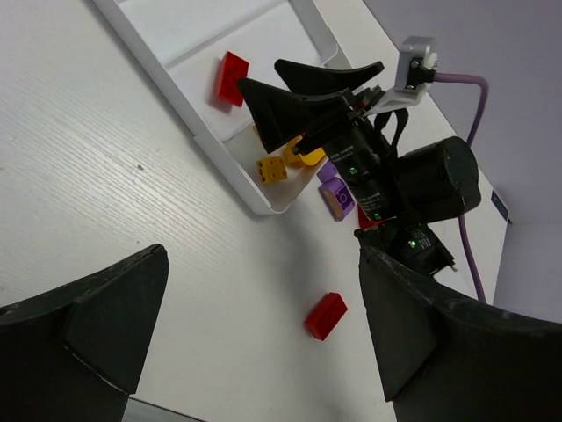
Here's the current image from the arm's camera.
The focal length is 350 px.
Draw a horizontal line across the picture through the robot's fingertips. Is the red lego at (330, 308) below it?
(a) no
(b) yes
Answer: b
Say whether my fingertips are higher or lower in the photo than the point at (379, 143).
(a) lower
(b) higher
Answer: a
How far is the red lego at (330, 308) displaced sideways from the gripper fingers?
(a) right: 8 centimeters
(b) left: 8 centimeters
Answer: a
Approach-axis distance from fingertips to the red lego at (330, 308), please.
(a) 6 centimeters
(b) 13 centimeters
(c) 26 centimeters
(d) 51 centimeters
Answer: b
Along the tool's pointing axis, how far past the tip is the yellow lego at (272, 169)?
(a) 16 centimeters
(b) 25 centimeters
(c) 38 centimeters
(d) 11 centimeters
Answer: b
